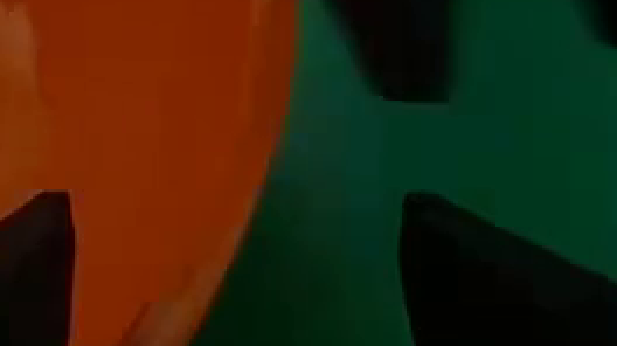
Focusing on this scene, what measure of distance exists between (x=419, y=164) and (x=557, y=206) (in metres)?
0.031

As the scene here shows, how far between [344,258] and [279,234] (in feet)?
0.053

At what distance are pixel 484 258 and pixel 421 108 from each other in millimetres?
113

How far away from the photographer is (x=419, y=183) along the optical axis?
0.189 meters

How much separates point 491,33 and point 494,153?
35 mm

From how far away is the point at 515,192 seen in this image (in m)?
0.186

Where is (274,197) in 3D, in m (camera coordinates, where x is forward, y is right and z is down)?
(0.191, -0.009, 0.006)

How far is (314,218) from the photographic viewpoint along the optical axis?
187 millimetres

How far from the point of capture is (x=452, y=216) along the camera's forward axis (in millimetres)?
102

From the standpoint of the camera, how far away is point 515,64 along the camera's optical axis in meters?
0.202

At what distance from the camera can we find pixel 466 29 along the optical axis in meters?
0.208

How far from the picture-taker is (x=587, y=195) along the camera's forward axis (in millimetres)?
184

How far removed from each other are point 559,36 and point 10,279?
0.167 meters

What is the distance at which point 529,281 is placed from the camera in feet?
0.273

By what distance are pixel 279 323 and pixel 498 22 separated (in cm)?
9.8

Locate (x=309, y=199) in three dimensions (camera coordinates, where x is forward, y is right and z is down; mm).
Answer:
(190, 0, 6)

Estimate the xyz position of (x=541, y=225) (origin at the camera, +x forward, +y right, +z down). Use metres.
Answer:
(0.182, 0.050, 0.011)

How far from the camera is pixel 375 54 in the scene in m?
0.091
